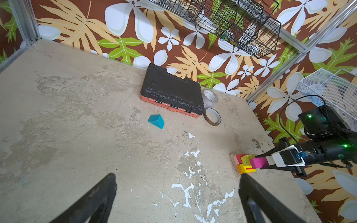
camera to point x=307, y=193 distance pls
61.0 centimeters
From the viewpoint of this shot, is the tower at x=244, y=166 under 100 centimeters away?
yep
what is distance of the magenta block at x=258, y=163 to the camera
40.4 centimeters
